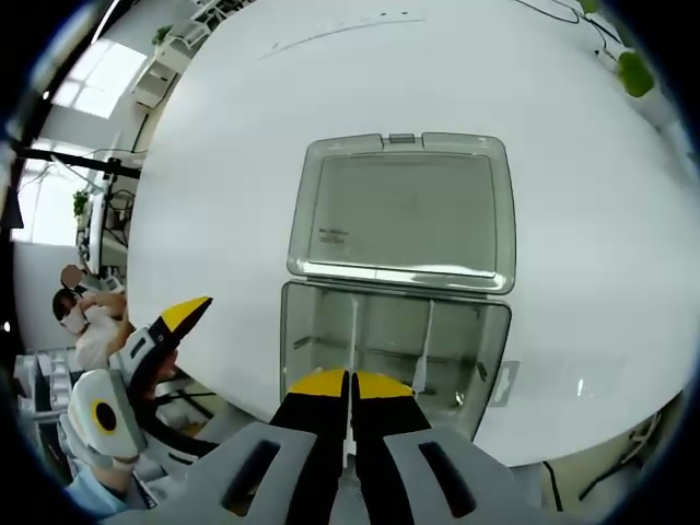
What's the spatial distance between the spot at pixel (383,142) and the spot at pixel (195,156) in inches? ~13.0 in
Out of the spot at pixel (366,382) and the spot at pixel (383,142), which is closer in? Pretty sure it's the spot at pixel (366,382).
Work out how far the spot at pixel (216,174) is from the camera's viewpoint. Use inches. Approximately 10.5 in.
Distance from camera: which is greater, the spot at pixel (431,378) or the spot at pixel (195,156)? The spot at pixel (195,156), by depth.
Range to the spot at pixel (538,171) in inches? That's 5.5 in.
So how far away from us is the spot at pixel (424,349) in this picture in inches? I'd estimate 6.8 in.
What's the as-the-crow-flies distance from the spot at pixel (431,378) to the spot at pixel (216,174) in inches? ~14.0 in
